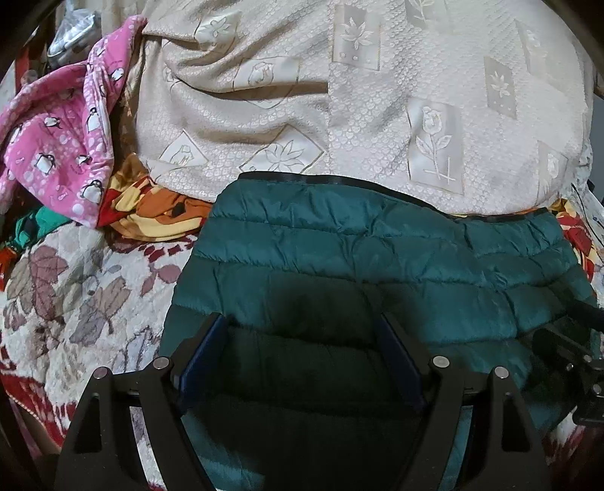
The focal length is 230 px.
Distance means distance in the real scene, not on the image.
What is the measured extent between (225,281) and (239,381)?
6.3 centimetres

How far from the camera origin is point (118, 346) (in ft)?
0.587

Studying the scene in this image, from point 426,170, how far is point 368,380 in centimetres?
34.9

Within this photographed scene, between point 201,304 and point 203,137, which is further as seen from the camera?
point 203,137

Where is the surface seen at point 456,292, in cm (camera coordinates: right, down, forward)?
(9.8, 2.9, 12.1)

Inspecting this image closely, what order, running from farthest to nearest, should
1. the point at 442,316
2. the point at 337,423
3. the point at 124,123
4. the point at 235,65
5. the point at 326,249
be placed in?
the point at 124,123 > the point at 235,65 > the point at 326,249 > the point at 442,316 > the point at 337,423

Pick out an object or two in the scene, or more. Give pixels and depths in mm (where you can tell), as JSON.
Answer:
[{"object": "orange patterned cloth", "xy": [158, 215], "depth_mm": 322}, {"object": "floral bedspread", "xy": [75, 295]}, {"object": "cream patterned bedding", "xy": [377, 113], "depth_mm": 321}]

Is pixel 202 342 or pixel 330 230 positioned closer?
pixel 202 342

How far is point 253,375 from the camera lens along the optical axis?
0.100 meters

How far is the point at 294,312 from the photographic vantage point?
12.3 centimetres

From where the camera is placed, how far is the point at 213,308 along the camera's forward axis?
0.417 ft

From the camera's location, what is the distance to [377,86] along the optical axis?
303 mm

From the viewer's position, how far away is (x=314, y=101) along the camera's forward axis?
1.115 feet

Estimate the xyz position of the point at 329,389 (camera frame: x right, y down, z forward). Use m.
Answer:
(0.013, 0.067, 0.093)

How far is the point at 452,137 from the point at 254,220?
38.4 centimetres

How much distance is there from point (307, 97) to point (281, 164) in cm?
12.8

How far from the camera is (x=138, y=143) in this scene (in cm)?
39.3

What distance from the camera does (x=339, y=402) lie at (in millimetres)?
89
